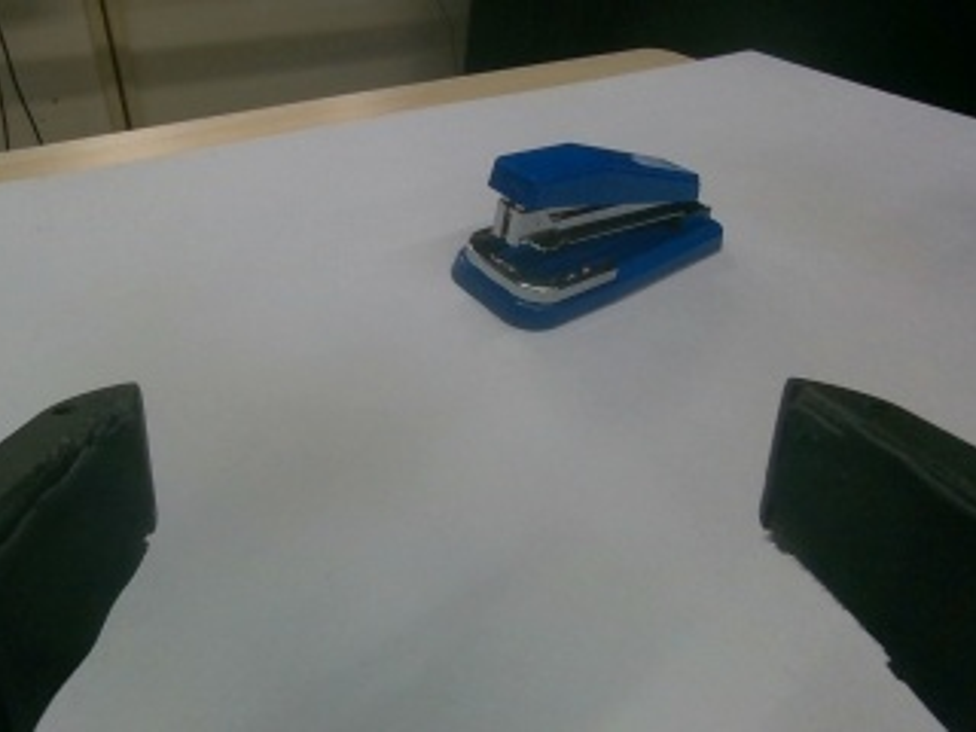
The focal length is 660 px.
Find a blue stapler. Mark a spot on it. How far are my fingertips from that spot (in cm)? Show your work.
Where the fingertips would meet: at (447, 410), depth ≈ 11.4 cm
Blue stapler: at (602, 221), depth ≈ 28.1 cm
Forward = object depth − fingertip depth = 28.1 − 11.4 = 16.7 cm
Right of the fingertips ≈ 8.0 cm
Down from the fingertips ≈ -6.9 cm
Distance = √(forward² + right² + down²) = √(16.7² + 8.0² + (-6.9)²) = 19.8 cm
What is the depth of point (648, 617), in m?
0.174
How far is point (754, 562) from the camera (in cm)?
18.8
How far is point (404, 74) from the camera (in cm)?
171.3
